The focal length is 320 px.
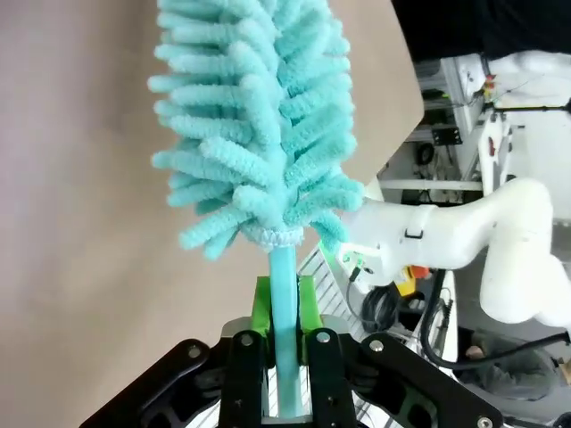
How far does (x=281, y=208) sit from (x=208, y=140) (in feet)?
0.103

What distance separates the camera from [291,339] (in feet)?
0.375

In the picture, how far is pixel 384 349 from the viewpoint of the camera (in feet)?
0.313

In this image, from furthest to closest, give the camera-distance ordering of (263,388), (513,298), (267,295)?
(513,298) → (267,295) → (263,388)

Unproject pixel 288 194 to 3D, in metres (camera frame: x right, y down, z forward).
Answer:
(-0.001, -0.011, 0.104)

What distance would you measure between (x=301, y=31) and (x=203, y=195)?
0.065 metres

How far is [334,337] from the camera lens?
0.102m

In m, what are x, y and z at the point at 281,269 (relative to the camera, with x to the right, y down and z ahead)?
(-0.004, 0.015, 0.113)

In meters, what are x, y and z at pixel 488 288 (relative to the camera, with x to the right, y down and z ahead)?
(0.293, 0.089, 0.414)

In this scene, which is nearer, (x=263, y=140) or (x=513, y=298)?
(x=263, y=140)

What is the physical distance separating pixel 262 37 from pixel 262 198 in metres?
0.050

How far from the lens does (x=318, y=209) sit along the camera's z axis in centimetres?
10.4

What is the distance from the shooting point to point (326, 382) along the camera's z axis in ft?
0.276

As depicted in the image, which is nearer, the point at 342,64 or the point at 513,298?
the point at 342,64

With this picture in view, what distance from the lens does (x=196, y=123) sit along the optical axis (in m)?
0.095

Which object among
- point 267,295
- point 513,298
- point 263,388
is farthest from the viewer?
point 513,298

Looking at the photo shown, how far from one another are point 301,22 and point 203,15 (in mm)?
35

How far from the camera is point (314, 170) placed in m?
0.101

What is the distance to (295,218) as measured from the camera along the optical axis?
0.341ft

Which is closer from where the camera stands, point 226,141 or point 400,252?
point 226,141

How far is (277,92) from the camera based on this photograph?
0.096m

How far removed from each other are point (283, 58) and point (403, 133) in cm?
55.1

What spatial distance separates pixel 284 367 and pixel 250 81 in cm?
10.0
